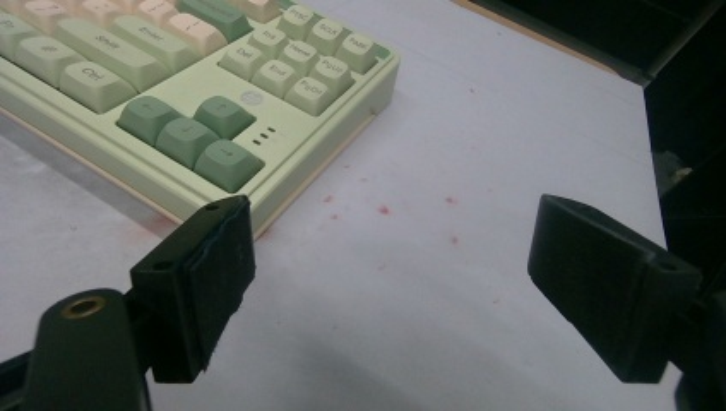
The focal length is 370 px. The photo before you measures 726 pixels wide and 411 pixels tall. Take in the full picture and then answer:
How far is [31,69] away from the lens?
0.150 meters

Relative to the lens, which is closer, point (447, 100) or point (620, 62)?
point (447, 100)

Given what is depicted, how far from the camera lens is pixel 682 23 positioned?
122.8 cm

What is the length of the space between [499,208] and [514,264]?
3.6 centimetres

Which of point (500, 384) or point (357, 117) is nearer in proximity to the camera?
point (500, 384)

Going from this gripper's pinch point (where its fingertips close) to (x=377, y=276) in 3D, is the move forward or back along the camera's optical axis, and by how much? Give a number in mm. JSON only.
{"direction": "forward", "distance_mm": 42}

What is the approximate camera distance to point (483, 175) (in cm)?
21.7

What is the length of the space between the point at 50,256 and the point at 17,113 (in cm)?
6.9

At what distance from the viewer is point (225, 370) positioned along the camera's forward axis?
11.7 cm

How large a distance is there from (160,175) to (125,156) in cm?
1.6

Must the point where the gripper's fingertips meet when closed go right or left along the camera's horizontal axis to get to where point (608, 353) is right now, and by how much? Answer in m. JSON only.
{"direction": "right", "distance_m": 0.042}

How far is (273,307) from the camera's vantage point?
0.134m

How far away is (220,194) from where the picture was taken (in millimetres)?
134

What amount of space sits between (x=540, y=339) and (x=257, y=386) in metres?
0.114

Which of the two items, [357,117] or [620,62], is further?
[620,62]

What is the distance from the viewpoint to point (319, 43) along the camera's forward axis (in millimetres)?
199

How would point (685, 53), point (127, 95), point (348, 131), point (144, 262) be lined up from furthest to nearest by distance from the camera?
point (685, 53) → point (348, 131) → point (127, 95) → point (144, 262)

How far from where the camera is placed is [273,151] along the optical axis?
0.153 m

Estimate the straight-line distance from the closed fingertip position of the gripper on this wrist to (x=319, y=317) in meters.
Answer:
0.047

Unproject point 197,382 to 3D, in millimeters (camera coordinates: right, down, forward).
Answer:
(-50, 54, 113)

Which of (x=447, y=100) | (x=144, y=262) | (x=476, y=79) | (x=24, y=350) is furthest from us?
(x=476, y=79)

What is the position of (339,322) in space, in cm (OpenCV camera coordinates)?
(-0.8, 4.3, 13.7)

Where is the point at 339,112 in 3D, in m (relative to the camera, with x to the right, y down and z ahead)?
(-0.010, -0.045, 0.178)

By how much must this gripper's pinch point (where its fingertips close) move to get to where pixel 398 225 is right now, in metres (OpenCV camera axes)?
(0.008, 0.000, 0.063)

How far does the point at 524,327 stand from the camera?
0.513 feet

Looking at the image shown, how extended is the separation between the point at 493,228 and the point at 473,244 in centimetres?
1.9

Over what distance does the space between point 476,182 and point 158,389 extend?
0.176m
